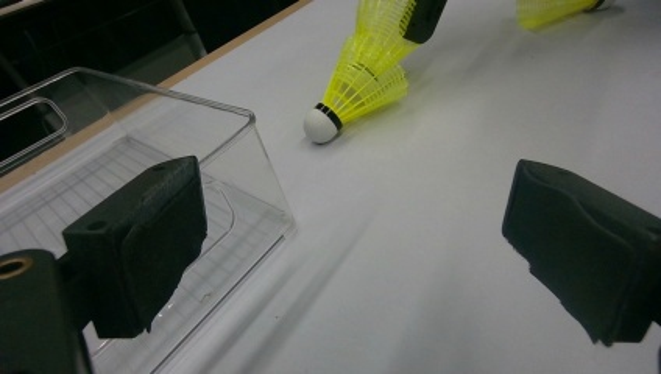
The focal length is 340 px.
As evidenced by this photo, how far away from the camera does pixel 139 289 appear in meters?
0.069

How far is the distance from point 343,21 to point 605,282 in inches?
19.18

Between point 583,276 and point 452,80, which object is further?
point 452,80

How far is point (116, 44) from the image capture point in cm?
153.2

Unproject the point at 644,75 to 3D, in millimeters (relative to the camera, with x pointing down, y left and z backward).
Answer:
(-83, -232, -249)

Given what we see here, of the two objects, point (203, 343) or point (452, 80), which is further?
point (452, 80)

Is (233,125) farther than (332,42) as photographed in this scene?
No

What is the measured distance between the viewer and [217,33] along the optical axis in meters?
1.807

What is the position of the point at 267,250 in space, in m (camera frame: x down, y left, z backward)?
(0.037, 0.037, -0.200)

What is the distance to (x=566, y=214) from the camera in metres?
0.072

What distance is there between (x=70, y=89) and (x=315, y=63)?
0.241 metres

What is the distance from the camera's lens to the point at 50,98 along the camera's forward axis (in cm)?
29.9

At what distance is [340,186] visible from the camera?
0.230 m

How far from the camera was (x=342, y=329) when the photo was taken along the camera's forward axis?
0.518 ft

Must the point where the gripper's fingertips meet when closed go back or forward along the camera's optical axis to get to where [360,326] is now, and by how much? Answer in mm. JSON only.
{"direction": "forward", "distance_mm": 46}

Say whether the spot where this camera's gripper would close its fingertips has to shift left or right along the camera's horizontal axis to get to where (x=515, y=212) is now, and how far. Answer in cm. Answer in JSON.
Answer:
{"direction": "right", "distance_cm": 3.9}

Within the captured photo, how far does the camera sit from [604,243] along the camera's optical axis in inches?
2.53

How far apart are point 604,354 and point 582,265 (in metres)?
0.093

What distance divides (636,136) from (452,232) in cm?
13.7

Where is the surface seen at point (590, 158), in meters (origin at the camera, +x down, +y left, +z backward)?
(-0.018, -0.156, -0.202)

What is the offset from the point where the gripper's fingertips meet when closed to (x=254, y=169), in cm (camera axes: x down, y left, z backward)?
(-1.1, 4.7, -5.7)

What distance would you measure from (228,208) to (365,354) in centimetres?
9.2

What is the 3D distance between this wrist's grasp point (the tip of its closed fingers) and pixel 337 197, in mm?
112

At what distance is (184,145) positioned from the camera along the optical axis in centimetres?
24.9

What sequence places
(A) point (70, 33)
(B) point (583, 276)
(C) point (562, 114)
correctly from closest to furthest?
(B) point (583, 276) < (C) point (562, 114) < (A) point (70, 33)

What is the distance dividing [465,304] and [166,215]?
134 mm

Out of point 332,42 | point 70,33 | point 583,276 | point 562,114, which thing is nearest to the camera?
point 583,276
